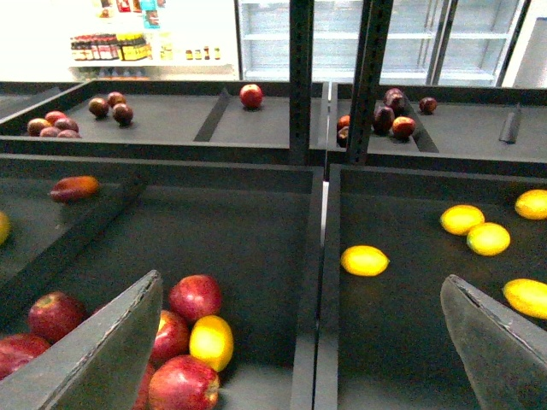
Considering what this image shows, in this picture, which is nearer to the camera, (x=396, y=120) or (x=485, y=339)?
(x=485, y=339)

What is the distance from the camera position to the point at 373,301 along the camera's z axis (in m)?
0.60

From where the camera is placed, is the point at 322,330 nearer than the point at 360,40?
Yes

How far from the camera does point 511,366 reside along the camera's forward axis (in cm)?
7.5

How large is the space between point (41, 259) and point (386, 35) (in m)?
0.84

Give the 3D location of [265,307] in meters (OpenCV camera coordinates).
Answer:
(-0.014, 0.170, 0.584)

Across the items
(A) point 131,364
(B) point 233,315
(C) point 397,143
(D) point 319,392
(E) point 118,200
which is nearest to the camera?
(A) point 131,364

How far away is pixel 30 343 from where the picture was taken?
0.47m

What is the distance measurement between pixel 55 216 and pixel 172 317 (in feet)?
1.75

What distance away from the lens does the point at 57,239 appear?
68.3cm

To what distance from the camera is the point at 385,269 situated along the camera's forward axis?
0.67 metres

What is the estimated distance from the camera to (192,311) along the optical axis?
1.719ft

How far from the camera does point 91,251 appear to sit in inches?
28.77

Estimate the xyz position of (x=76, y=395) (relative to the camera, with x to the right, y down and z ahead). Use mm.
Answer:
(-37, 35, 63)

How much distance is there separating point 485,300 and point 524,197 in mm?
882

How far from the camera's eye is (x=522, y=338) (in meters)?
0.07
